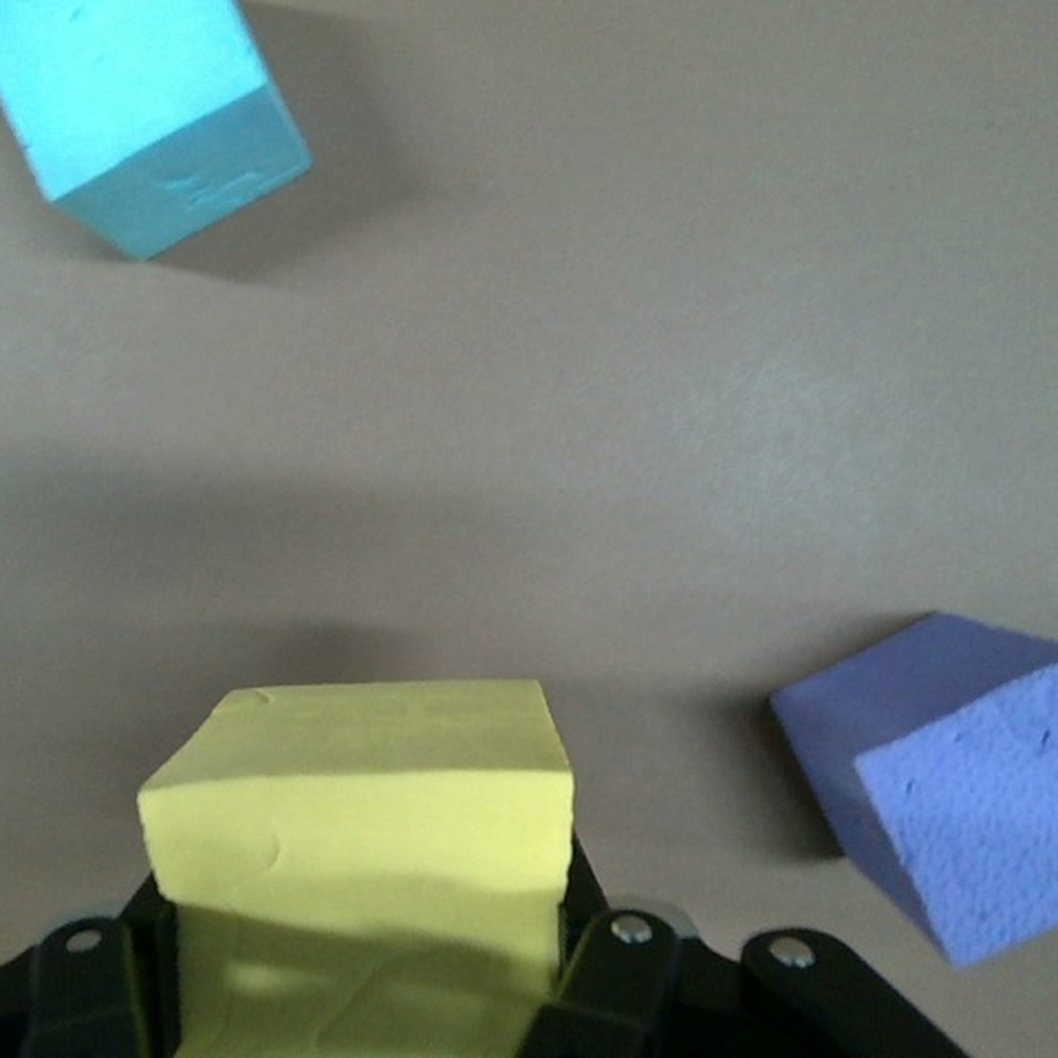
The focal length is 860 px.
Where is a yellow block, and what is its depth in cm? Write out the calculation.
Location: (360, 843)
Edges: (155, 869), (565, 869)
Apparent span = 565 − 155 = 410 px
Actual span ≈ 5.9 cm
Depth = focal length × actual span ÷ apparent span = 860 × 5.9 ÷ 410 = 12.4 cm
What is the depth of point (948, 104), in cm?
25.0
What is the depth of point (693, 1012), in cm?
10.3
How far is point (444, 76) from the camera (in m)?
0.258
